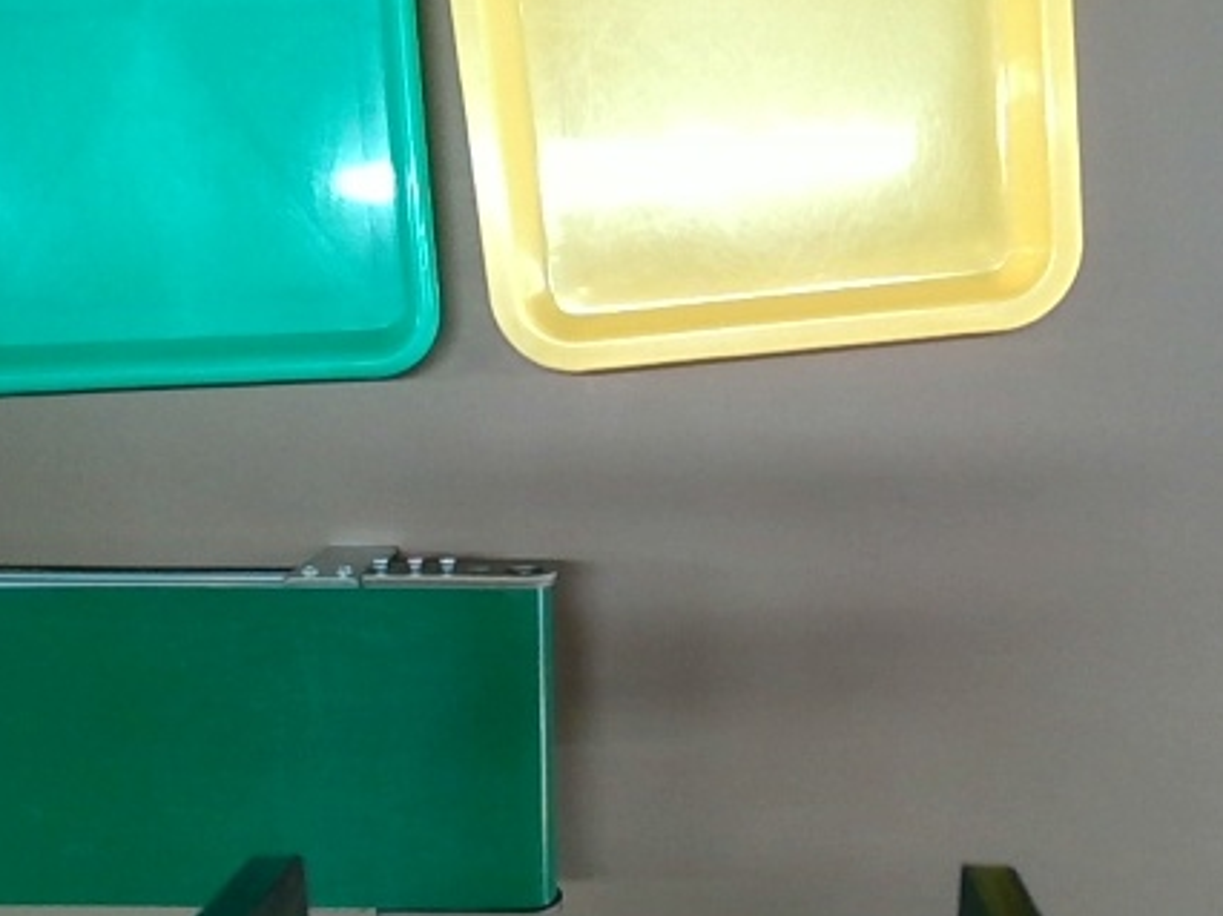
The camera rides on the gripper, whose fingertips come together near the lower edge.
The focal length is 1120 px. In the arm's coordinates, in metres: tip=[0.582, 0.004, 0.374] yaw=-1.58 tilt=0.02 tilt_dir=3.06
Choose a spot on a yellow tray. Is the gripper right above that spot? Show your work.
Yellow tray: at (753, 67)
Spot straight below the gripper: (687, 505)
Offset right in the picture: about 0.032 m
Offset up in the picture: about 0.201 m
Picture right, in the arm's axes = (cos(yaw), sin(yaw)) = (cos(-1.58), sin(-1.58)) = (-0.009, -1.000)
Picture up, in the arm's axes = (-sin(yaw), cos(yaw)) = (1.000, -0.009)
Move = offset right * picture right + offset up * picture up = 0.032 * (-0.009, -1.000) + 0.201 * (1.000, -0.009) = (0.201, -0.034) m
New position = tip + move = (0.582, 0.004) + (0.201, -0.034) = (0.783, -0.030) m
Length of the move = sqrt(0.201^2 + (-0.034)^2) = 0.204 m
Lined up (within 0.02 m)? 0.204 >= 0.02, so no
